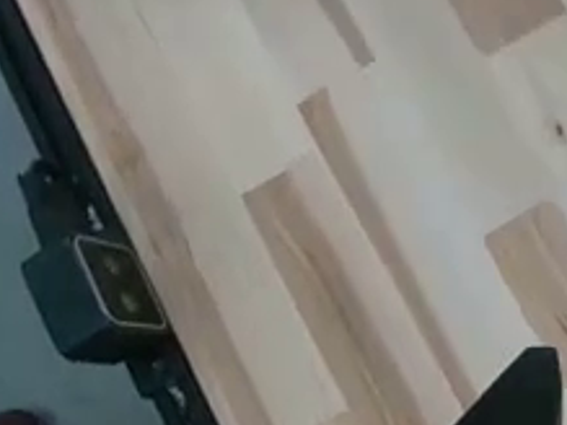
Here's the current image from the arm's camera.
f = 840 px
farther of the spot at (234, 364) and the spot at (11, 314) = the spot at (11, 314)
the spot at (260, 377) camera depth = 0.39 meters
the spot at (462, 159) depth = 0.38 meters
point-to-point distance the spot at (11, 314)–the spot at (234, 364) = 1.11 meters
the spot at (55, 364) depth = 1.39 meters
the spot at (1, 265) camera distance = 1.46 meters
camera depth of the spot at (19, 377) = 1.41 meters
